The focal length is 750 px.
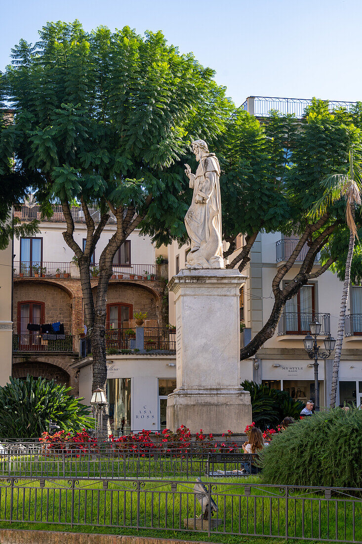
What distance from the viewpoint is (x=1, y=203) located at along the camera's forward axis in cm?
2558

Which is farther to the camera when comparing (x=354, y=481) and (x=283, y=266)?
(x=283, y=266)

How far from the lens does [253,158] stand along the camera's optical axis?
85.4 ft

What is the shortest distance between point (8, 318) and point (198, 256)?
63.8 ft

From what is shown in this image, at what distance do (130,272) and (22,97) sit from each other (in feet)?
74.5

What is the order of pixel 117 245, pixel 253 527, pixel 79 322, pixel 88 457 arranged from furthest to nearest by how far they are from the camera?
pixel 79 322 → pixel 117 245 → pixel 88 457 → pixel 253 527

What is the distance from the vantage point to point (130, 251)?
4597 cm

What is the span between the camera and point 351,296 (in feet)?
117

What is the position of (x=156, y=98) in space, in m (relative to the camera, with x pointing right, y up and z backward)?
(-0.73, 5.24, -22.69)

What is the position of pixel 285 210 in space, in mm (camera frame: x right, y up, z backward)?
(3543, 2091, -25562)

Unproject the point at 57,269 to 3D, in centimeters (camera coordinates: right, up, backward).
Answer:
(-715, 16, -4334)

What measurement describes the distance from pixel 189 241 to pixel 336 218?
5.15 metres

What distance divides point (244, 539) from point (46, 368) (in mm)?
34946

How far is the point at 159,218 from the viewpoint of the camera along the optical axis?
24359mm

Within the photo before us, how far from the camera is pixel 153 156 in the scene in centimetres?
2239

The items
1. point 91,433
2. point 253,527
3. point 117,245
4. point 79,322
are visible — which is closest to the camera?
point 253,527

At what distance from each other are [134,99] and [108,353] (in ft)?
44.5

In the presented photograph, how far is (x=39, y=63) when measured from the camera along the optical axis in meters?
23.5

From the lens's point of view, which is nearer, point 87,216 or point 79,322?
point 87,216

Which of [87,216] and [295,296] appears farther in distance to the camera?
[295,296]

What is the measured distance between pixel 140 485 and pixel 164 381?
2428cm

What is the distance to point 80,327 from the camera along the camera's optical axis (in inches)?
1673

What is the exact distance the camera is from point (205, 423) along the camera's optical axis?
14.8m
